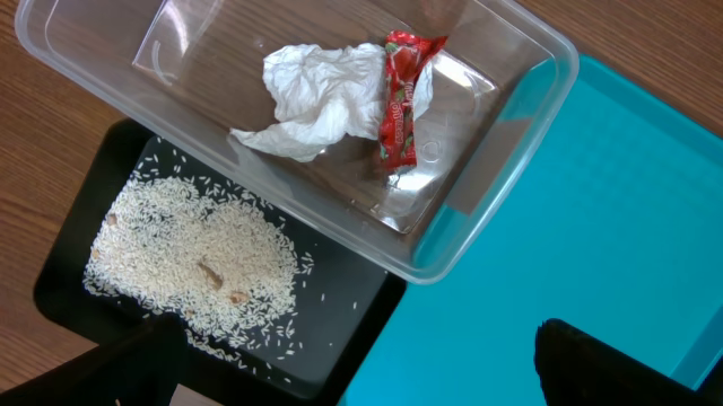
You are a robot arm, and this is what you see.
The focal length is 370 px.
| the red wrapper seen at <401, 97> depth (from camera) | 26.7cm |
| range to the napkin seen at <318, 97> | 28.2cm |
| 3D dist the napkin seen at <318, 97> to the surface at <75, 176> | 23.6cm |
| the surface at <667, 253> z distance from camera | 34.6cm |
